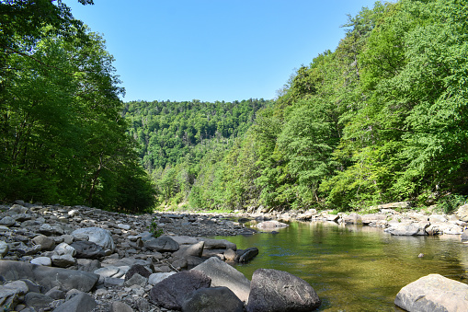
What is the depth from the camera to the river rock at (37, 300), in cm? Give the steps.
Edge pixels: (25, 295), (51, 302)
Physical span across the view ~ 36.1 cm
Span in the image = sqrt((51 - 25)**2 + (302 - 295)**2) = 27 px
Focal length ~ 250 px
Distance = focal length * physical span / span in the image = 250 * 36.1 / 27 = 334.3 cm
